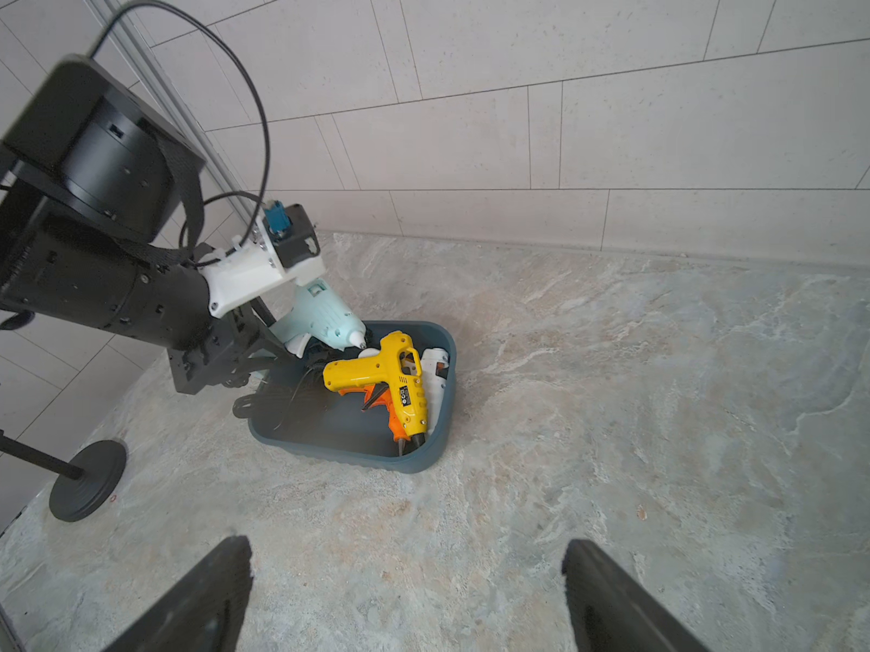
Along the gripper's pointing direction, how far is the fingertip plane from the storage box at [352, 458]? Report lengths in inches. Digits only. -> 9.7
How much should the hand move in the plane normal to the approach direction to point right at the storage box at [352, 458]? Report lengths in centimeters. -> 6.2 left / 19.8 down
